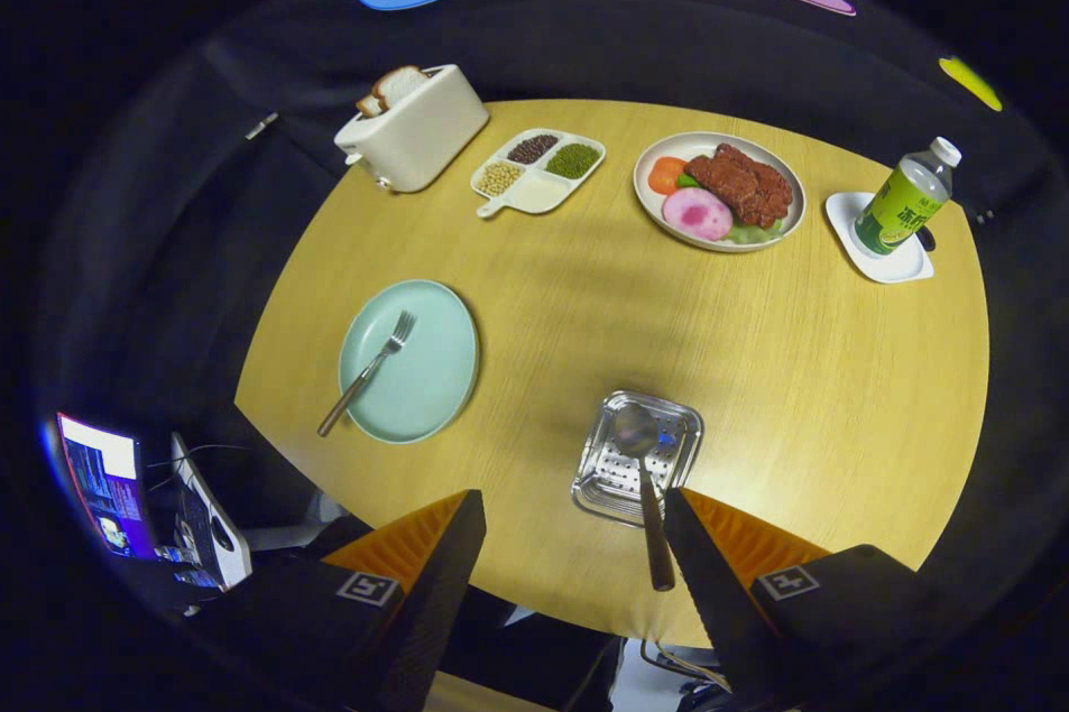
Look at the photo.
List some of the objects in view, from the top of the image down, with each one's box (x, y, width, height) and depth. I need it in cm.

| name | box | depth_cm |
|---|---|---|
| white toaster | [334, 64, 155, 129] | 38.8 |
| white divided dish | [469, 128, 137, 91] | 41.5 |
| white divided dish | [634, 131, 171, 121] | 38.3 |
| brown meat | [684, 144, 107, 85] | 31.9 |
| light blue plate | [339, 280, 139, 164] | 38.8 |

